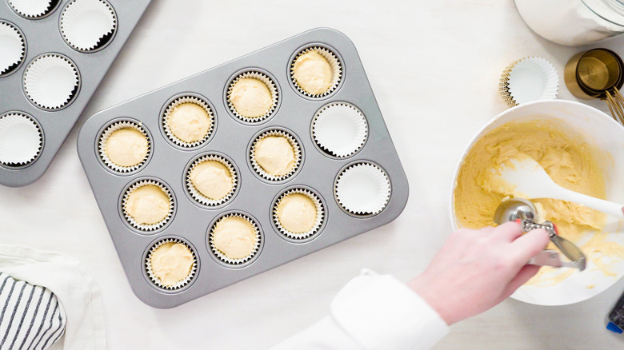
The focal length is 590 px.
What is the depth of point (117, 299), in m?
0.77
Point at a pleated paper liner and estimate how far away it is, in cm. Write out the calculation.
Position in the image: (51, 81)
Edges: (29, 99), (73, 63)
Apparent size = √((73 - 29)² + (99 - 63)²) = 57 px
Real size ≈ 7.2 cm
Distance from the camera = focal length × real size / apparent size = 590 × 7.2 / 57 = 74.5 cm
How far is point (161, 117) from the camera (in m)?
0.72
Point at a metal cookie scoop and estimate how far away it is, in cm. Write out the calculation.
Position in the image: (530, 224)
Edges: (502, 202), (583, 269)
Apparent size = √((583 - 502)² + (269 - 202)²) = 105 px
Real size ≈ 12.0 cm
Distance from the camera = focal length × real size / apparent size = 590 × 12.0 / 105 = 67.4 cm
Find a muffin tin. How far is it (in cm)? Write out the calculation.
Position in the image: (250, 182)
Edges: (102, 213), (385, 127)
Apparent size = √((385 - 102)² + (213 - 127)²) = 296 px
Real size ≈ 36.6 cm
Distance from the camera = focal length × real size / apparent size = 590 × 36.6 / 296 = 73.0 cm
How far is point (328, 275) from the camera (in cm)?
77.6
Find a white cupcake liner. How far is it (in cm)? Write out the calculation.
Position in the image: (529, 81)
Edges: (499, 87), (558, 75)
Apparent size = √((558 - 499)² + (87 - 75)²) = 60 px
Real size ≈ 7.8 cm
Distance from the camera = focal length × real size / apparent size = 590 × 7.8 / 60 = 76.7 cm
